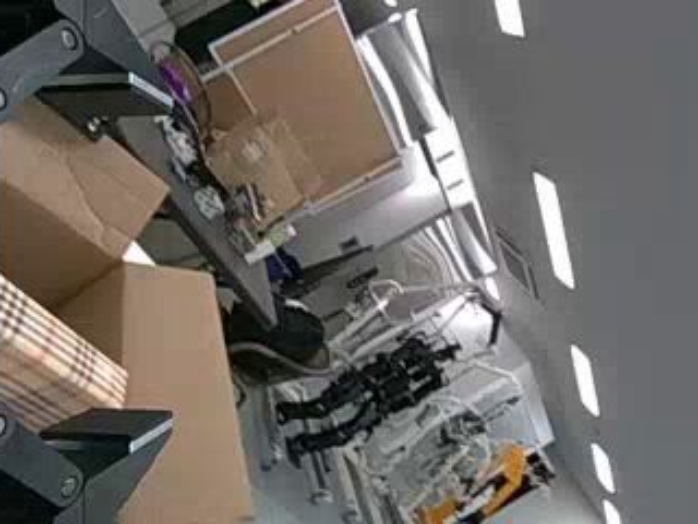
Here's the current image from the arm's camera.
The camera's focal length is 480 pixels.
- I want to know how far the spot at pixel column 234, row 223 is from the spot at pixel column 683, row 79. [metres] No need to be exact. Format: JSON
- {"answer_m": 2.2}
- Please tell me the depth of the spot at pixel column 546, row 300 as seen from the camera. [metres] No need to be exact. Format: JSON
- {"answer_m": 5.1}
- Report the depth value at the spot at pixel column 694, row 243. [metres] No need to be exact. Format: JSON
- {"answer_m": 2.5}
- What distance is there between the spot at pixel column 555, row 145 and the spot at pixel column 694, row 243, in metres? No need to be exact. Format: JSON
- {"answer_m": 1.3}
